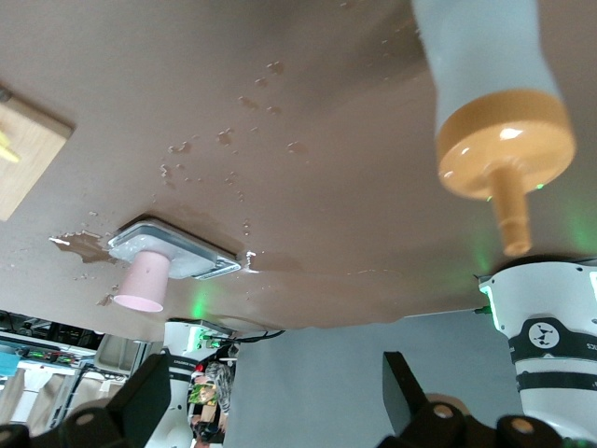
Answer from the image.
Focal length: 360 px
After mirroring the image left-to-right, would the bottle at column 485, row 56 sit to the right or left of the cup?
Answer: Left
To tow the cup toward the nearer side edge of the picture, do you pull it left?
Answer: Yes
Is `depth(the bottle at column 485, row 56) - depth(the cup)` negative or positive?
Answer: Negative
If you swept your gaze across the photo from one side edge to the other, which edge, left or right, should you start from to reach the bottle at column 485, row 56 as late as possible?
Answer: Left
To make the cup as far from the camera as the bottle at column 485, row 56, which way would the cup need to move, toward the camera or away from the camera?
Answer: Toward the camera
